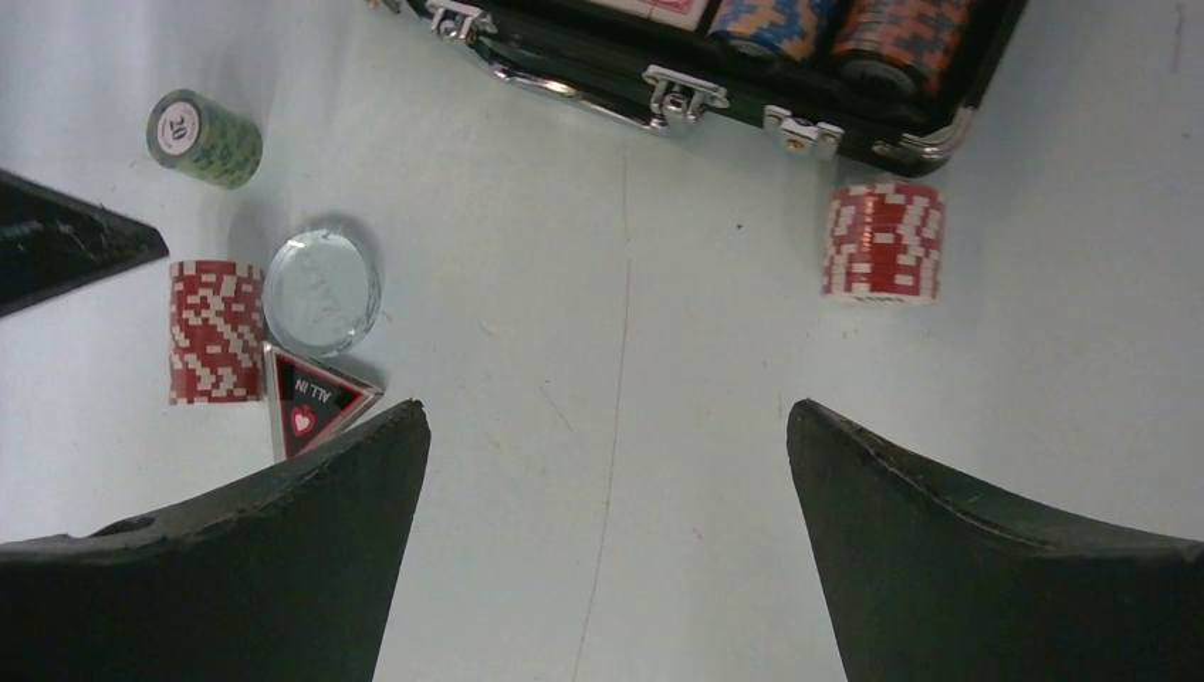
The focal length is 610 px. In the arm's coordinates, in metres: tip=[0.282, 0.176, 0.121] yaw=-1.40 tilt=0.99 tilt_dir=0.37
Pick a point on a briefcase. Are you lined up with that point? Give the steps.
Briefcase: at (851, 74)
Where the gripper would land if it went straight down: (685, 405)
Gap right in the image: about 0.067 m
Gap up in the image: about 0.117 m
Image right, in the arm's axes = (cos(yaw), sin(yaw)) = (cos(-1.40), sin(-1.40)) = (0.170, -0.985)
Image up, in the arm's axes = (-sin(yaw), cos(yaw)) = (0.985, 0.170)
Move = gap right * image right + gap up * image up = 0.067 * (0.170, -0.985) + 0.117 * (0.985, 0.170) = (0.127, -0.046) m
New position = tip + move = (0.282, 0.176) + (0.127, -0.046) = (0.409, 0.130) m
Length of the move = sqrt(0.127^2 + (-0.046)^2) = 0.135 m
Lined up (within 0.02 m)? 0.135 >= 0.02, so no
